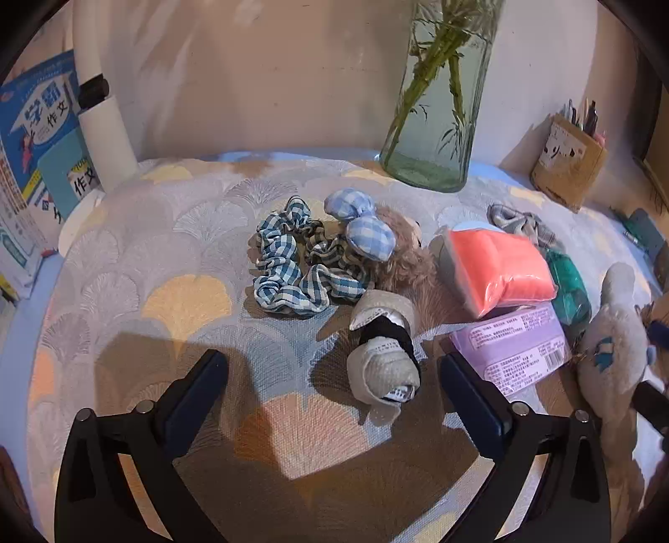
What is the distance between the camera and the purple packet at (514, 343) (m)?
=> about 0.098 metres
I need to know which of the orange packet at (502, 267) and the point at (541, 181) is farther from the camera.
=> the point at (541, 181)
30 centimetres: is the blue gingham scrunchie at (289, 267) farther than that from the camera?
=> no
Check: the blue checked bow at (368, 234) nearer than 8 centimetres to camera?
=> no
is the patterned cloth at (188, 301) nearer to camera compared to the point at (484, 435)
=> no
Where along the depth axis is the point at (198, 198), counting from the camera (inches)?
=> about 7.0 inches
